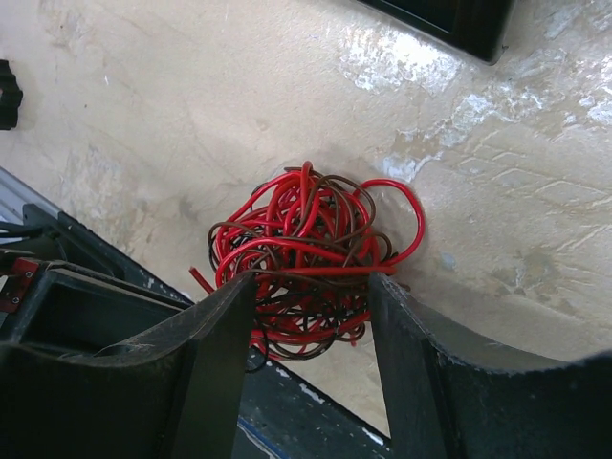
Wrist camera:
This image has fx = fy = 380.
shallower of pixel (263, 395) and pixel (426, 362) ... Pixel (426, 362)
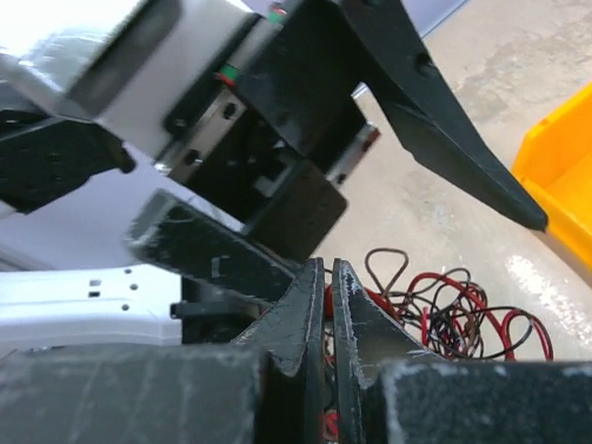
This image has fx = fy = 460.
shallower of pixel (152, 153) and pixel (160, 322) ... Pixel (152, 153)
